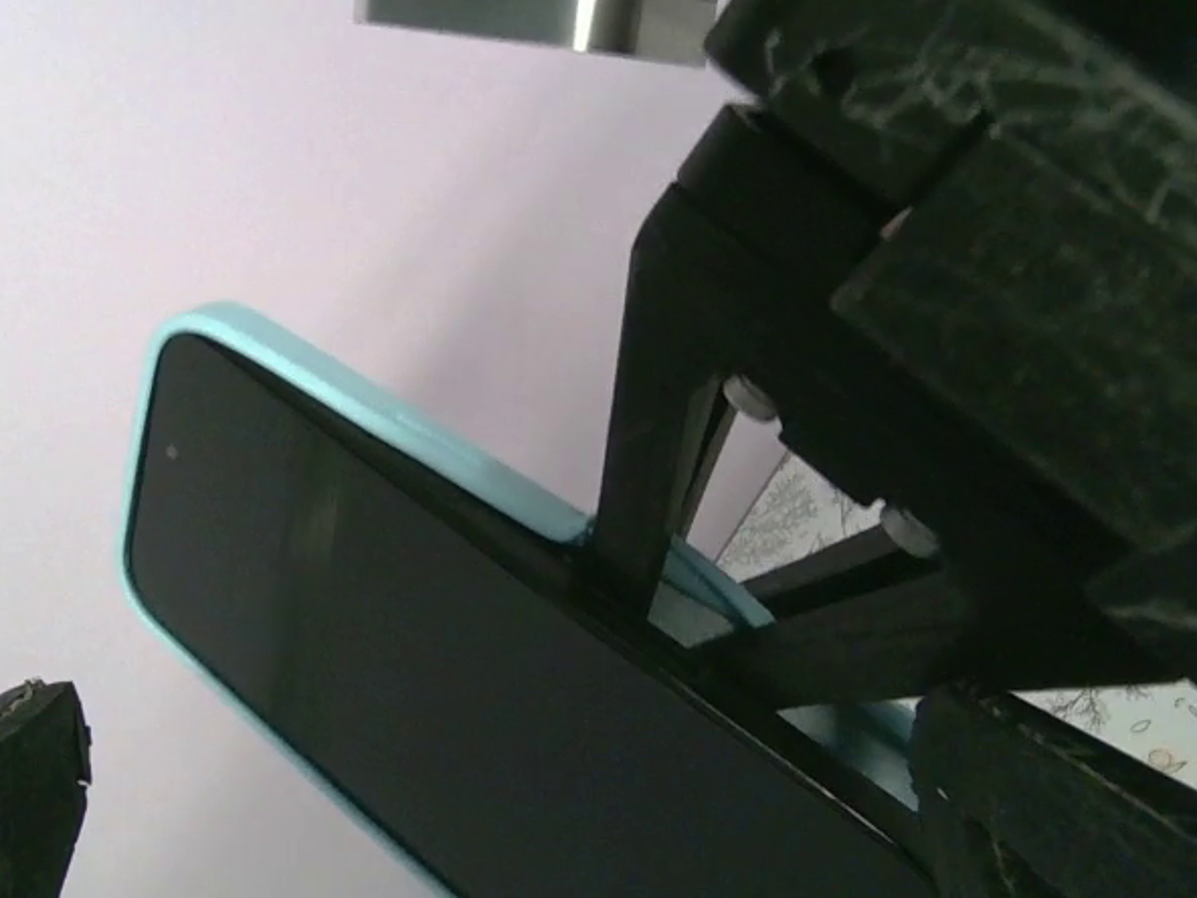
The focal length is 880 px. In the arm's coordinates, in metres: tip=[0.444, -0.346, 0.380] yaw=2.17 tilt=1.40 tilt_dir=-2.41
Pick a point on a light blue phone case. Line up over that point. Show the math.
Light blue phone case: at (860, 733)
Going straight down, the gripper lands at: (707, 878)
Gap right in the picture: about 0.025 m
Gap up in the picture: about 0.012 m
Picture right, in the arm's axes = (cos(yaw), sin(yaw)) = (cos(2.17), sin(2.17)) = (-0.564, 0.826)
Picture up, in the arm's axes = (-sin(yaw), cos(yaw)) = (-0.826, -0.564)
Move = gap right * picture right + gap up * picture up = 0.025 * (-0.564, 0.826) + 0.012 * (-0.826, -0.564) = (-0.024, 0.014) m
New position = tip + move = (0.444, -0.346) + (-0.024, 0.014) = (0.420, -0.332) m
Length of the move = sqrt((-0.024)^2 + 0.014^2) = 0.028 m
Lined up already (within 0.02 m)? 0.028 >= 0.02, so no
